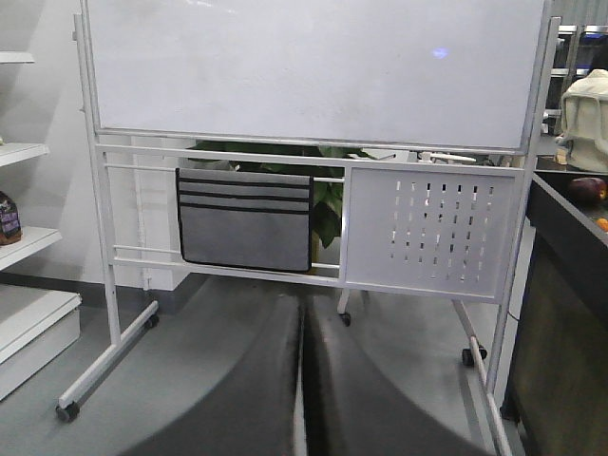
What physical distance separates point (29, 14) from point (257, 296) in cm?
139.5

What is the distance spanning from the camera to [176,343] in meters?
1.78

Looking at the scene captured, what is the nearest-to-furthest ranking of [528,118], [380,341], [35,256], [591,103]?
[528,118] → [380,341] → [35,256] → [591,103]

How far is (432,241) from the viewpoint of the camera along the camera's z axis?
4.261ft

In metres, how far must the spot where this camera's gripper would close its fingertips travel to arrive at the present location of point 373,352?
1.72

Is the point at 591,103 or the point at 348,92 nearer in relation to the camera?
the point at 348,92

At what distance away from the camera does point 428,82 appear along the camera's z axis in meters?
1.18

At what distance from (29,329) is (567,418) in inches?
60.69

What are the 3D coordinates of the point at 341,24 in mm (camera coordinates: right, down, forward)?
(98, -471, 1173)

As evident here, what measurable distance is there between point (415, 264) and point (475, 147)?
35.7 centimetres

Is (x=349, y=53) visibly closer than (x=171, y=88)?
Yes

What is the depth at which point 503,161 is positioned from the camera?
48.71 inches

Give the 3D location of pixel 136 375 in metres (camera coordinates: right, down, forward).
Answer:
(-0.556, 0.545, 1.596)

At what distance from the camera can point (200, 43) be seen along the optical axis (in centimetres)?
124.6

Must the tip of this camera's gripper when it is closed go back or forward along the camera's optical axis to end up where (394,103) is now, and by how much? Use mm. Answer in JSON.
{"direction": "forward", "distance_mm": 1086}

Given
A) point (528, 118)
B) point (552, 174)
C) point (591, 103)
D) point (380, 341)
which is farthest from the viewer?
point (591, 103)

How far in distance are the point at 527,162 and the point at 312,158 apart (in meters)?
0.54

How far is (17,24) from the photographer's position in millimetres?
1673

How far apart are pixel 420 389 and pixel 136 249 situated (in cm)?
102.8

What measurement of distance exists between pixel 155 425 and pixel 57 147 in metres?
1.09

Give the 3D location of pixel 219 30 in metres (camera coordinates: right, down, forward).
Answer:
(-0.213, -0.475, 1.229)

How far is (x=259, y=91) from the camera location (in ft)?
4.12

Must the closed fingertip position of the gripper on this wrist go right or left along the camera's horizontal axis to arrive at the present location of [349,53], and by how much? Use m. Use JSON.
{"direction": "right", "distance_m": 0.119}

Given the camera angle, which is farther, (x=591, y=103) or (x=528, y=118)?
(x=591, y=103)

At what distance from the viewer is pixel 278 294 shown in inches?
85.44

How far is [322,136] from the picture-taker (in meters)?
1.26

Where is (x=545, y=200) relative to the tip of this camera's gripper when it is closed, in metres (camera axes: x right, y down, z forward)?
(0.564, -0.060, 0.977)
